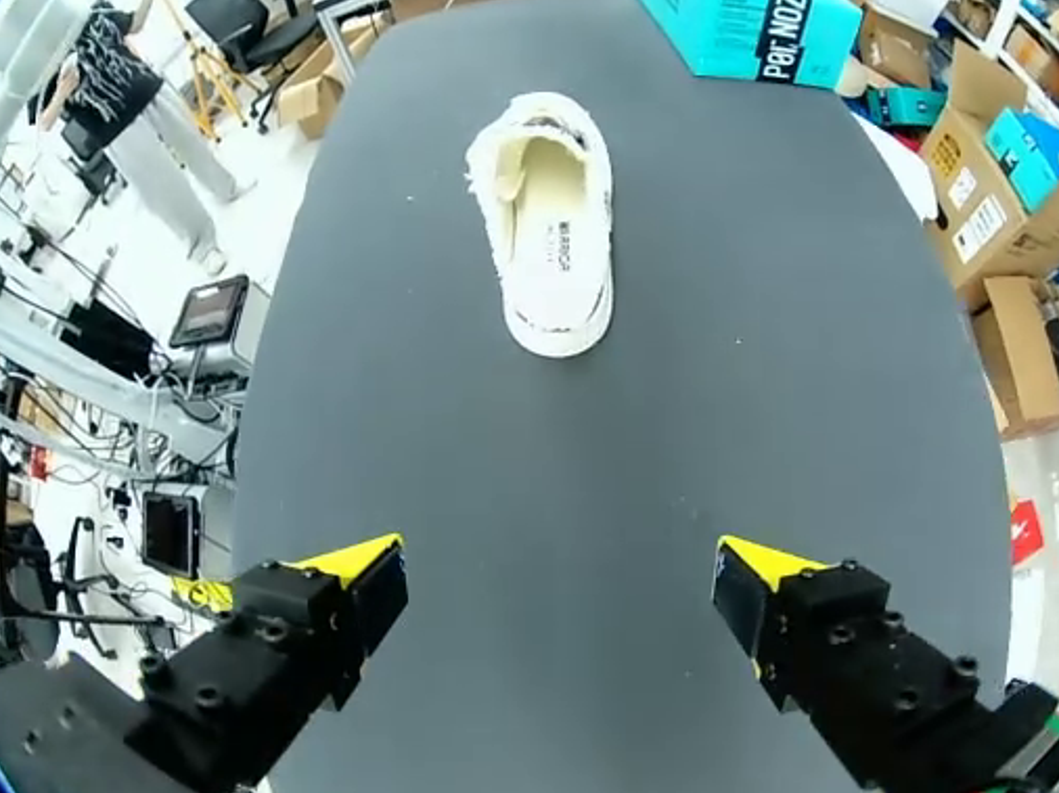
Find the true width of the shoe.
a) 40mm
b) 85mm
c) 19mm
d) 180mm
b
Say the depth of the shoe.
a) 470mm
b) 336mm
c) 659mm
b
